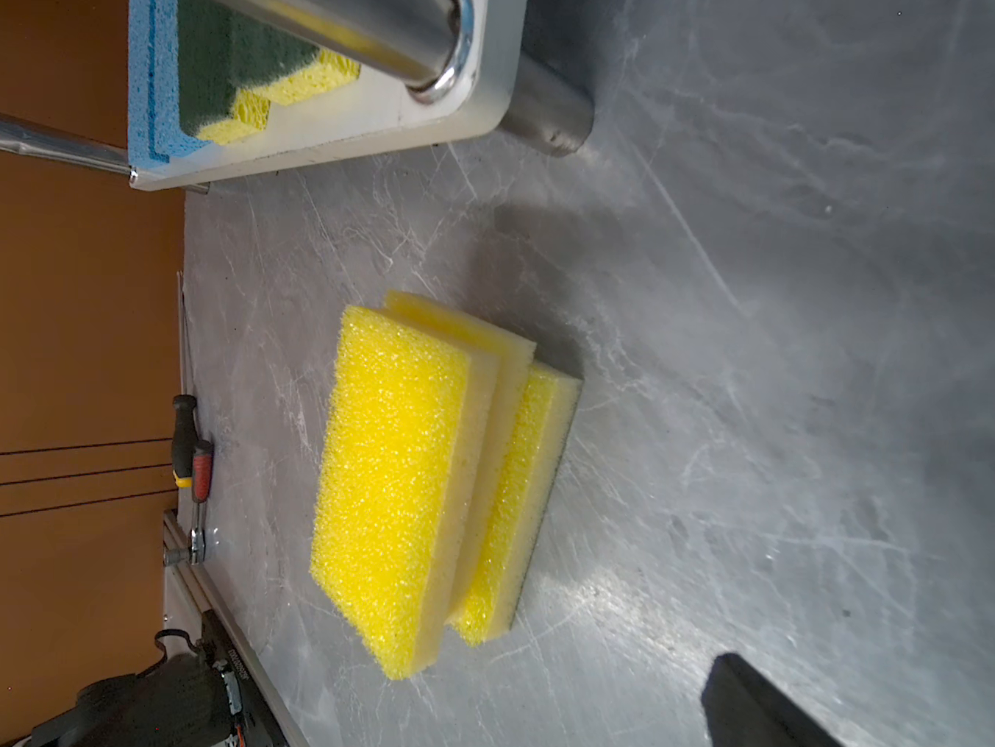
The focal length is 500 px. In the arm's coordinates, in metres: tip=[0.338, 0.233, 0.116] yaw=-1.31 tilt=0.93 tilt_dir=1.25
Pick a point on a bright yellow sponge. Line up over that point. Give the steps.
Bright yellow sponge: at (465, 329)
Spot straight below the gripper: (686, 556)
Offset right in the image ≈ -0.061 m
Offset up in the image ≈ 0.072 m
Image right, in the arm's axes = (cos(yaw), sin(yaw)) = (cos(-1.31), sin(-1.31)) = (0.258, -0.966)
Image up, in the arm's axes = (-sin(yaw), cos(yaw)) = (0.966, 0.258)
Move = offset right · image right + offset up · image up = -0.061 · (0.258, -0.966) + 0.072 · (0.966, 0.258) = (0.054, 0.078) m
Goal = tip + move = (0.338, 0.233) + (0.054, 0.078) = (0.392, 0.311) m
Length of the move = √(0.054² + 0.078²) = 0.095 m
Lined up to begin with (within 0.02 m)? 0.095 ≥ 0.02, so no
